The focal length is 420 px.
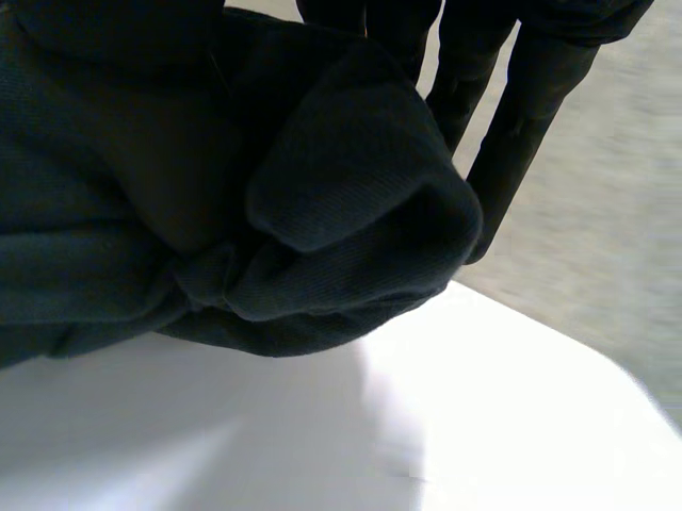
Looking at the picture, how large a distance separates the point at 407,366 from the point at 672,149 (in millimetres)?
417

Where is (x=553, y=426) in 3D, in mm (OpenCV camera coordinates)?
(148, 120, 285)

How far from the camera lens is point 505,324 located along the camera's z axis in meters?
0.455

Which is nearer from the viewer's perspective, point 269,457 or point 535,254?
point 269,457

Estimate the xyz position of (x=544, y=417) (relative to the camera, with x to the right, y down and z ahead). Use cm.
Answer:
(14.4, 11.6, 29.0)

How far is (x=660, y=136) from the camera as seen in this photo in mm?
459

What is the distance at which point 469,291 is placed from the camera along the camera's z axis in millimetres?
530

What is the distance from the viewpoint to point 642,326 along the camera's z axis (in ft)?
1.647

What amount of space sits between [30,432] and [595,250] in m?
0.551

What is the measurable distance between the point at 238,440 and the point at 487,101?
46.9cm

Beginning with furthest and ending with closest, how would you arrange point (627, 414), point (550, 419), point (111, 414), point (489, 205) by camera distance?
point (627, 414) → point (550, 419) → point (111, 414) → point (489, 205)

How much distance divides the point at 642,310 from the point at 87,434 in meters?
0.574

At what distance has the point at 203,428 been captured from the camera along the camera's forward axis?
168mm

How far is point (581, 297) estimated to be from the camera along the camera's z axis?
515mm

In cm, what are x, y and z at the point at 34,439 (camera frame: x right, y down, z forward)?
(-10.1, 6.2, 13.8)

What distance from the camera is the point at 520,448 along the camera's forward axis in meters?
0.246

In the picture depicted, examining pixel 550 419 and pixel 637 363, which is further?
pixel 637 363

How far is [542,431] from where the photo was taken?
0.272 m

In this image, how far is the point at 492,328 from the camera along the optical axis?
1.395 feet

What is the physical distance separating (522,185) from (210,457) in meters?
0.471

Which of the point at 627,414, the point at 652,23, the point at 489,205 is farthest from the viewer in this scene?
the point at 652,23

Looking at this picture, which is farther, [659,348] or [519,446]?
[659,348]

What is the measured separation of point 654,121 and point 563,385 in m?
0.318
